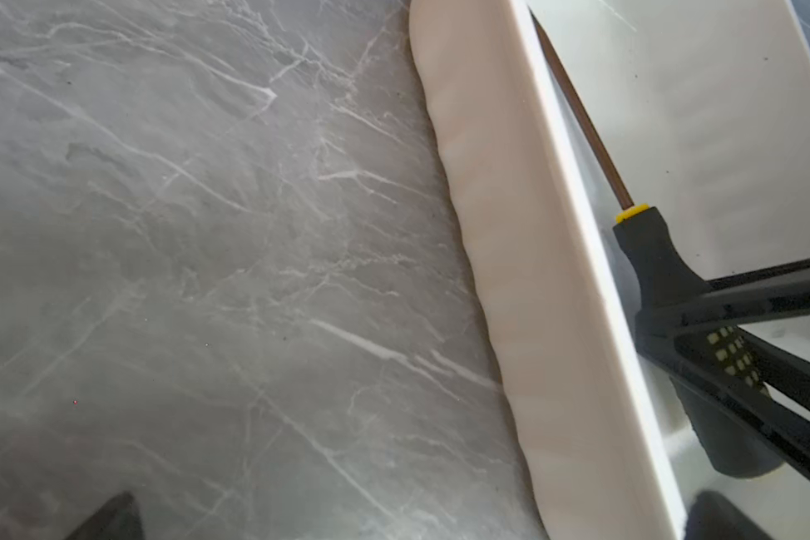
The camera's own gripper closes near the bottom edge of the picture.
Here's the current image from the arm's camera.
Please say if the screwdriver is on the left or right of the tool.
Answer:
right
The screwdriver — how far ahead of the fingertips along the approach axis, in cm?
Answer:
11.3 centimeters
